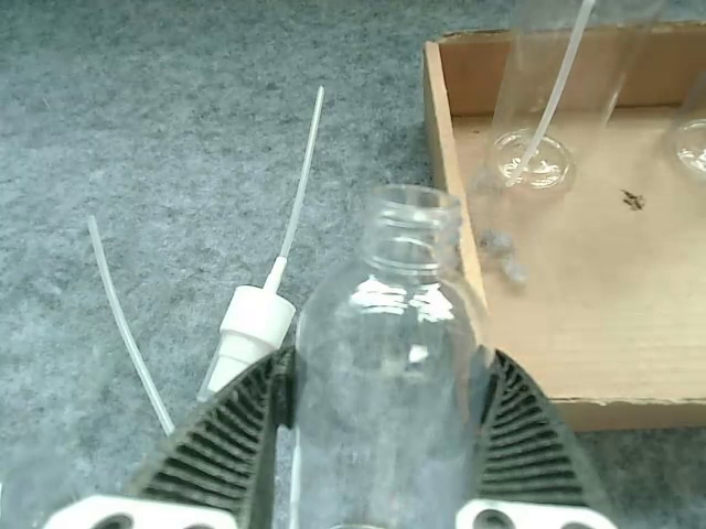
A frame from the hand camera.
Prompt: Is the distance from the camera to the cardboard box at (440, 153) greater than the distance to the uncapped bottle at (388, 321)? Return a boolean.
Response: true

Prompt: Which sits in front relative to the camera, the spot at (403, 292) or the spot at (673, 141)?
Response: the spot at (403, 292)

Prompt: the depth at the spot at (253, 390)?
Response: 10.4 cm

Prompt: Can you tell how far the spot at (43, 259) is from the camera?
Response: 21.0 cm

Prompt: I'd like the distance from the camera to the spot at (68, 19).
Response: 30.1 cm

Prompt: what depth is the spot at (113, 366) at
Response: 18.4 cm

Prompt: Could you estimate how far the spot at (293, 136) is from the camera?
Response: 24.1 cm

